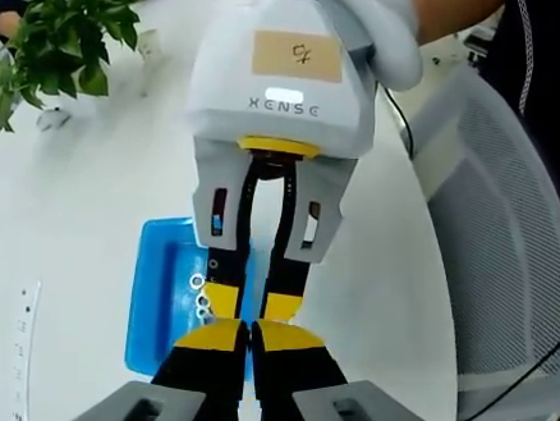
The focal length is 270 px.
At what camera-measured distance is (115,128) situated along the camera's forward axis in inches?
17.59

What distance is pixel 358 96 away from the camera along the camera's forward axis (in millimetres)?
69

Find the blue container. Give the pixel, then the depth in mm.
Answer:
(152,324), 255 mm

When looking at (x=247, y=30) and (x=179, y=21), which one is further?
(x=179, y=21)

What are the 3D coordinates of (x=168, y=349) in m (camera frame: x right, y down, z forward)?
(-0.119, 0.157, 0.252)

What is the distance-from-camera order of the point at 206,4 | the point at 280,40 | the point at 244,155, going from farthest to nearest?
the point at 206,4 → the point at 244,155 → the point at 280,40

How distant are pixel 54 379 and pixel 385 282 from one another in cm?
45.2

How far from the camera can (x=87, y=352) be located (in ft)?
0.80

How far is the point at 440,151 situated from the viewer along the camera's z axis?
14.17 inches

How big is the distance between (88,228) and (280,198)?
0.29 meters

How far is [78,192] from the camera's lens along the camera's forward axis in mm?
371

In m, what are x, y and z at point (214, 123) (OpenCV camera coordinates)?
(-0.019, -0.025, 0.074)

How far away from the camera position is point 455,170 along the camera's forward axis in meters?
0.35

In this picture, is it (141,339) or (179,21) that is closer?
(141,339)

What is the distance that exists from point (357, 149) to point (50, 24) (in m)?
0.55

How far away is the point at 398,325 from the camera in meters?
0.26

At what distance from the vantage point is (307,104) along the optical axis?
0.07 metres

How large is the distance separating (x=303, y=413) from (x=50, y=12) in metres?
0.61
